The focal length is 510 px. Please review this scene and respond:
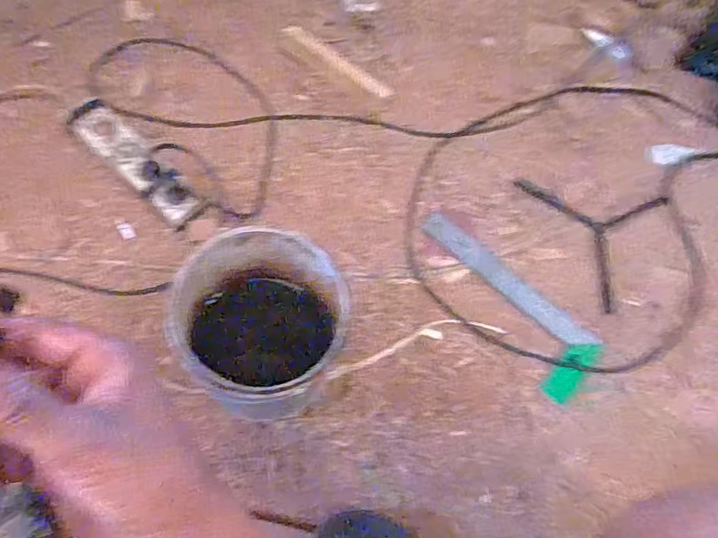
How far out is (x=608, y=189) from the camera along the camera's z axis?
35.49 inches

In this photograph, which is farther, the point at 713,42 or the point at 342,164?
the point at 713,42

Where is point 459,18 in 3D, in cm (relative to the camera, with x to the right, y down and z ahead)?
(18.9, -48.5, 104.5)

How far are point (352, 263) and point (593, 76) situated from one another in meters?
0.586

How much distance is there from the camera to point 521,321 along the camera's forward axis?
76.6 centimetres

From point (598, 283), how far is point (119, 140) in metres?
0.750

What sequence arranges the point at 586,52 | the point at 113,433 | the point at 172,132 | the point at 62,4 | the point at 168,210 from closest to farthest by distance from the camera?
1. the point at 113,433
2. the point at 168,210
3. the point at 172,132
4. the point at 62,4
5. the point at 586,52

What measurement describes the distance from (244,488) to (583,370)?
49.2 cm

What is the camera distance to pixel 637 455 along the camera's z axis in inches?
27.61

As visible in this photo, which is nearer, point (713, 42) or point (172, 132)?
point (172, 132)

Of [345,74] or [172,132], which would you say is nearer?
[172,132]

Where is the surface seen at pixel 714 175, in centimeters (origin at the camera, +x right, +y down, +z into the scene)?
(59.1, -15.5, 94.3)

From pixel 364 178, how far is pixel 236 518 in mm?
531

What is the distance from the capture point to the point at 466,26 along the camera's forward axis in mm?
1036

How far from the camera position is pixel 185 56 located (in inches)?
35.61

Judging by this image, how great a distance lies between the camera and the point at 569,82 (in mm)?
977

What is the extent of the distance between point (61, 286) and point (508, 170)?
72.2cm

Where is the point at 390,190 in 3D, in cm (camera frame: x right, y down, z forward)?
(4.7, -12.5, 82.9)

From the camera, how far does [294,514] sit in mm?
595

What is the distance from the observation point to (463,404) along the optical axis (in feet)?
2.296

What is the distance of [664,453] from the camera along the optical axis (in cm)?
70.9

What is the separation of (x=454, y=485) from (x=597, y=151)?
614mm

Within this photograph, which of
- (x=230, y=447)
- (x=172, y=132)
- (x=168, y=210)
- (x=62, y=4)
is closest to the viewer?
(x=230, y=447)
